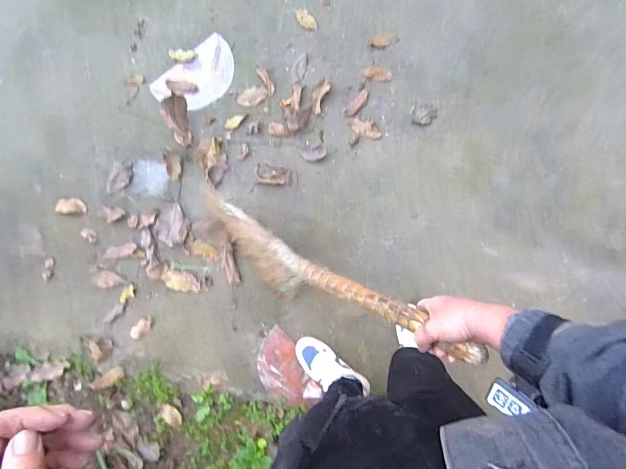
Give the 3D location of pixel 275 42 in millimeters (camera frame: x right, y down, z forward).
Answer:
(-139, -708, 1417)

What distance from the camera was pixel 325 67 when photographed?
1408mm

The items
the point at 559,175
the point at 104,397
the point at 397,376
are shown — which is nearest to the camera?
the point at 397,376

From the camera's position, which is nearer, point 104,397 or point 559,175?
point 104,397

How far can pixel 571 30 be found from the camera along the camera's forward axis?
153.5 centimetres

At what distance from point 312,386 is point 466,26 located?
1.476 m

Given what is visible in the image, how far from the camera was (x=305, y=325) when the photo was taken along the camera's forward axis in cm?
131.4

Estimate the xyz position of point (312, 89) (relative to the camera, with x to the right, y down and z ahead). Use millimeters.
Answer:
(-2, -524, 1386)

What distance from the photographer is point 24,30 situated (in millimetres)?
1394

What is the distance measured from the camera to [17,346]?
1.298m

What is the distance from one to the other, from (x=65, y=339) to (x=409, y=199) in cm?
127.3

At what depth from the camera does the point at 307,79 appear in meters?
1.397

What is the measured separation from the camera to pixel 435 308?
539 millimetres

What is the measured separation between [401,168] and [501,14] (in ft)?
2.566

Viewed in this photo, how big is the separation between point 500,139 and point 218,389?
1.350 m

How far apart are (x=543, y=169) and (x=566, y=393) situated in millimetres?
1324

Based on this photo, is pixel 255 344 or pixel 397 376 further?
pixel 255 344

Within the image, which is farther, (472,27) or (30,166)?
(472,27)

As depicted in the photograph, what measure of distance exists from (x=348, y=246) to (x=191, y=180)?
58.5 centimetres

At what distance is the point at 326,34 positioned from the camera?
143.4 centimetres

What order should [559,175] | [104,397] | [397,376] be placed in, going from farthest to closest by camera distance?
[559,175] > [104,397] > [397,376]

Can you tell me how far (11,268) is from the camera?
1.339 meters

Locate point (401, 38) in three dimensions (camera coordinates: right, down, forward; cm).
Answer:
(34.0, -75.3, 146.3)
